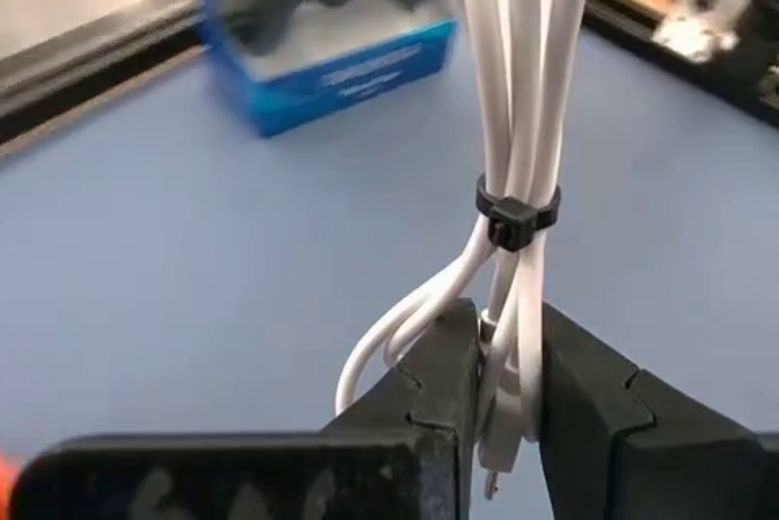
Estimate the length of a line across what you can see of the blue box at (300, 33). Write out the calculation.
Real size ~ 19.0 cm
Edges: (203, 33), (454, 33)
Size in pixels = 454 - 203 = 251 px
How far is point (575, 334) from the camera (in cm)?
8.8
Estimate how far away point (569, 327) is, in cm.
9.0
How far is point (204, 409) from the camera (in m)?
0.240
